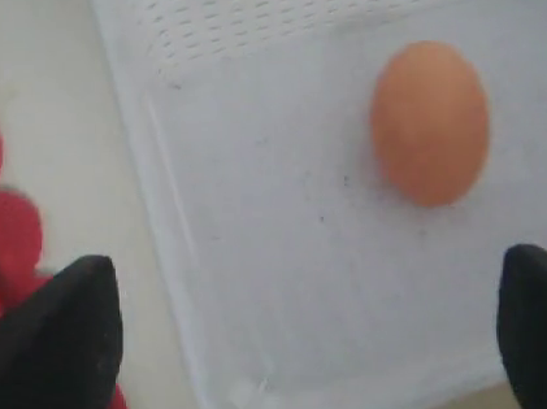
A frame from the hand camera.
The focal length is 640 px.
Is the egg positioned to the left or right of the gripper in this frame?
Right.

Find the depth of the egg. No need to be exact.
The egg sits about 22 centimetres away.

